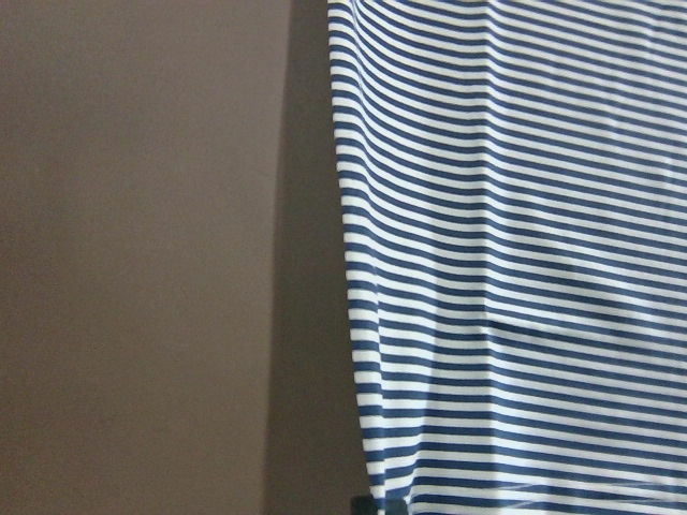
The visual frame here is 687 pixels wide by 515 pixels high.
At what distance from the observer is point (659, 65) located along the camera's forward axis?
1.002 feet

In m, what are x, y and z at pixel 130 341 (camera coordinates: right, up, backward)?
(-0.091, -0.035, -0.214)

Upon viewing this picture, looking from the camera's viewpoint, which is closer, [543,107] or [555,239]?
[555,239]

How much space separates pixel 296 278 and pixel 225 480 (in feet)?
0.298

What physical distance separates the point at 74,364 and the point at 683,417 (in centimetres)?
28.7

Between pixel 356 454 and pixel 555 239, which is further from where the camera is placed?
pixel 555 239

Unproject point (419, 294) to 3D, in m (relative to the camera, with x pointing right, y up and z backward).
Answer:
(0.035, -0.016, -0.235)

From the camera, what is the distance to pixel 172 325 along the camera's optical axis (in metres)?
0.217

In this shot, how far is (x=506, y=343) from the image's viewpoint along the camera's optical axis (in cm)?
24.0

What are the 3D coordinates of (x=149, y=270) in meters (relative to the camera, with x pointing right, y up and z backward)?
(-0.085, -0.005, -0.218)

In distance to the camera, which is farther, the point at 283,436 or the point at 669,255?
the point at 669,255

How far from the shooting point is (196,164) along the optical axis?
8.91 inches

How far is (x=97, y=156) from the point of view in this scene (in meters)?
0.221

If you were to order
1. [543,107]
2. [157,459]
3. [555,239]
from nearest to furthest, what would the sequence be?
[157,459]
[555,239]
[543,107]

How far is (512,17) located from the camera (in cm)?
29.2

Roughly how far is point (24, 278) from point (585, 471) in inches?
10.44

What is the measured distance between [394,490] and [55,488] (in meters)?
0.136

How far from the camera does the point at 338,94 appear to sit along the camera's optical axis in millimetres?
219

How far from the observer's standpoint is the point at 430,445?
0.216 metres

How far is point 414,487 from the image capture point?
0.209 metres

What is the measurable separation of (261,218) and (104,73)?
3.80 inches

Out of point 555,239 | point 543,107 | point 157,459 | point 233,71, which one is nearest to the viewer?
point 157,459

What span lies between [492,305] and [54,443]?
20.1 centimetres
